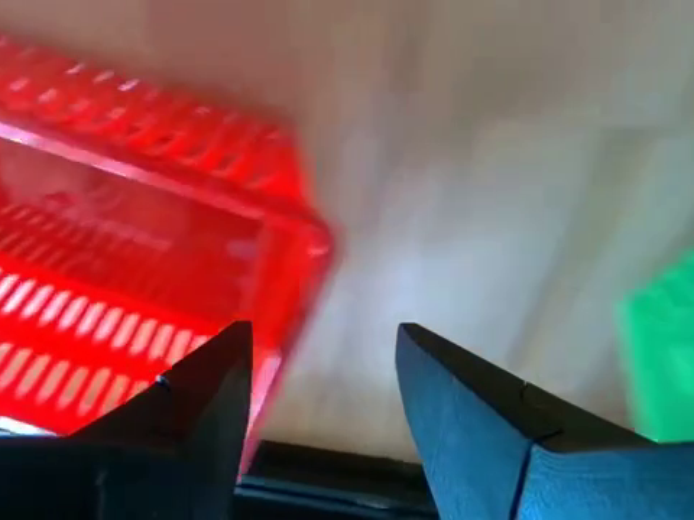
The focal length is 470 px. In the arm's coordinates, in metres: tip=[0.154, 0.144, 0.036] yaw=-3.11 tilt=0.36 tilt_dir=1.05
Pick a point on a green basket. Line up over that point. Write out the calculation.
Green basket: at (687, 312)
Spot straight below the gripper: (355, 222)
Error right in the picture ≈ 0.097 m
Error up in the picture ≈ -0.010 m
Picture right, in the arm's axes = (cos(yaw), sin(yaw)) = (cos(-3.11), sin(-3.11)) = (-1.000, -0.032)
Picture up, in the arm's axes = (-sin(yaw), cos(yaw)) = (0.032, -1.000)
Move = error right * picture right + error up * picture up = 0.097 * (-1.000, -0.032) + (-0.010) * (0.032, -1.000) = (-0.097, 0.007) m
Target = tip + move = (0.154, 0.144) + (-0.097, 0.007) = (0.057, 0.151) m
Length of the move = sqrt((-0.097)^2 + 0.007^2) = 0.097 m
Already lined up (within 0.02 m)? 0.097 >= 0.02, so no
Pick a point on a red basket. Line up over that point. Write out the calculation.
Red basket: at (71, 221)
Spot straight below the gripper: (355, 222)
Error right in the picture ≈ -0.099 m
Error up in the picture ≈ -0.007 m
Picture right, in the arm's axes = (cos(yaw), sin(yaw)) = (cos(-3.11), sin(-3.11)) = (-1.000, -0.032)
Picture up, in the arm's axes = (-sin(yaw), cos(yaw)) = (0.032, -1.000)
Move = error right * picture right + error up * picture up = -0.099 * (-1.000, -0.032) + (-0.007) * (0.032, -1.000) = (0.099, 0.010) m
Target = tip + move = (0.154, 0.144) + (0.099, 0.010) = (0.253, 0.154) m
Length of the move = sqrt(0.099^2 + 0.010^2) = 0.100 m
Already lined up (within 0.02 m)? 0.100 >= 0.02, so no
